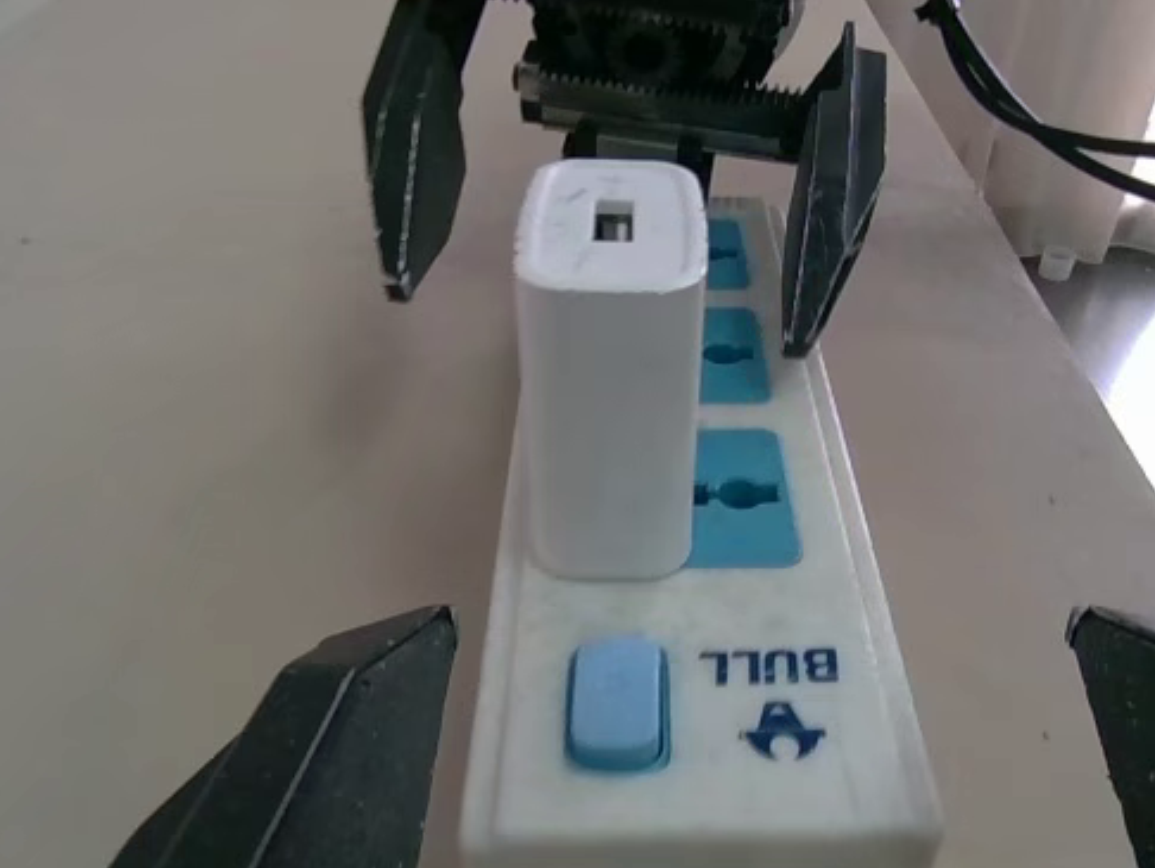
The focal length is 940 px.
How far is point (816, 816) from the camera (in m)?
0.106
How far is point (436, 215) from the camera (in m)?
0.180
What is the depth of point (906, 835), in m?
0.105
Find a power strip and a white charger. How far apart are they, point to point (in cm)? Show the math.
Power strip: pixel (718, 714), depth ≈ 11.5 cm
White charger: pixel (611, 374), depth ≈ 11.1 cm
Offset in the image plane ≈ 4.3 cm
Depth offset = 11.5 − 11.1 = 0.4 cm
Total distance = √(offset in the image plane² + depth offset²) = √(4.3² + 0.4²) = 4.3 cm
